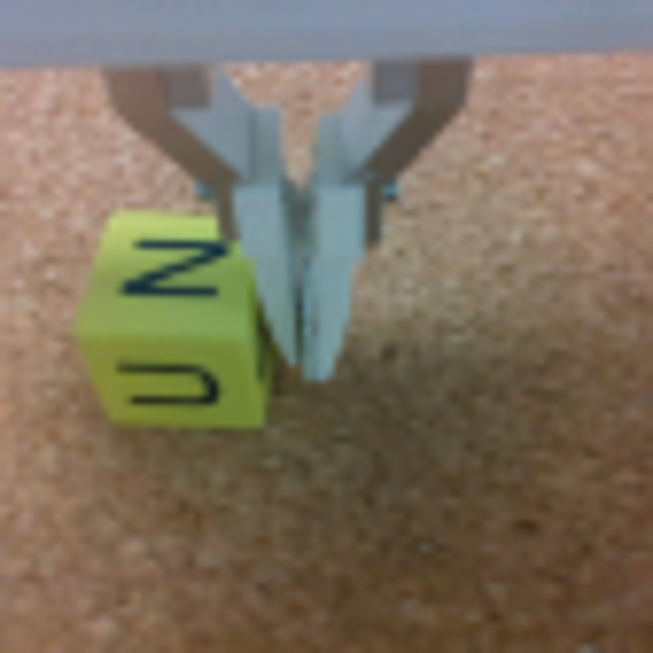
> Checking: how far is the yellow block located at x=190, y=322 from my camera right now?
About 0.170 m
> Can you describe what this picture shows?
A closed robot gripper hangs over a speckled brown surface, next to a yellow-green cube with dark letters on it.
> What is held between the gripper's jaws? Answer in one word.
Nothing
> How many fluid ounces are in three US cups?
Three US cups hold 24 US fluid ounces.
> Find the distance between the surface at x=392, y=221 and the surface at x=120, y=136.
About 0.086 m
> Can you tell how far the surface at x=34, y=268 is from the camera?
About 0.212 m
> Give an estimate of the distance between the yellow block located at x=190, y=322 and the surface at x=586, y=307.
About 0.099 m
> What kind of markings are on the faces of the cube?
Dark printed letters
